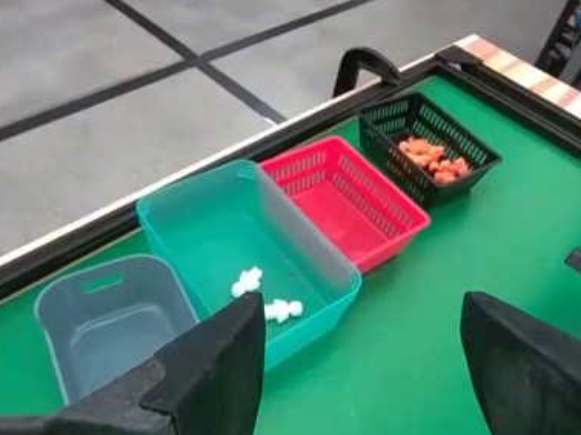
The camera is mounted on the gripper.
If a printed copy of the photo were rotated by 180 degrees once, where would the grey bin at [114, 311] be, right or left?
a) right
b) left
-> a)
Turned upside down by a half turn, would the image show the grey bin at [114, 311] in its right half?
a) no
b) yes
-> b)
